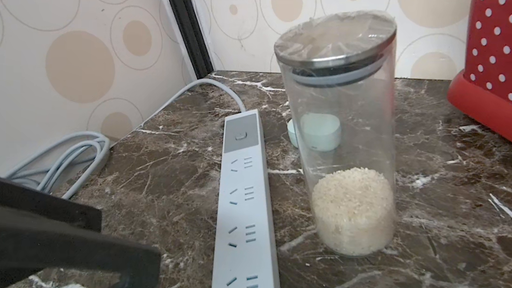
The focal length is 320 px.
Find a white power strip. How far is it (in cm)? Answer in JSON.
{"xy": [246, 273], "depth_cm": 21.7}
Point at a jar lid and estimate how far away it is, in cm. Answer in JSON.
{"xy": [343, 39], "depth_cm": 16.8}
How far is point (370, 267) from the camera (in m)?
0.233
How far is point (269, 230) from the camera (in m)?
0.245
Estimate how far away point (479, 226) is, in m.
0.237
